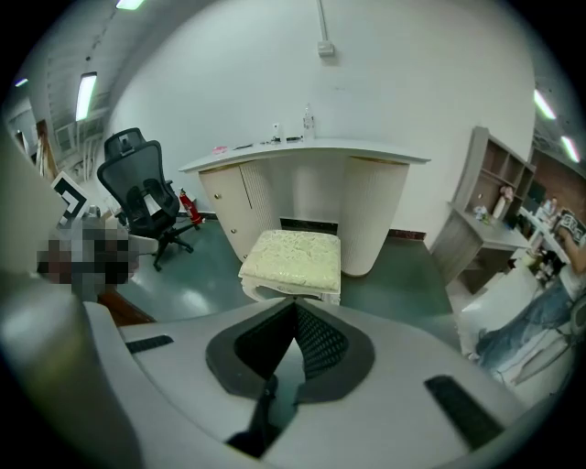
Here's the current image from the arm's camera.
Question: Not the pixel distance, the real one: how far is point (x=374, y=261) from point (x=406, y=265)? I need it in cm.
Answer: 38.0

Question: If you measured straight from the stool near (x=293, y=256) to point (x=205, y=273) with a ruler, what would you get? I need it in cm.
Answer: 89.7

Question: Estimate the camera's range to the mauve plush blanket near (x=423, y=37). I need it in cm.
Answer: can't see any mauve plush blanket

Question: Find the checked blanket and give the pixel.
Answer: not in frame

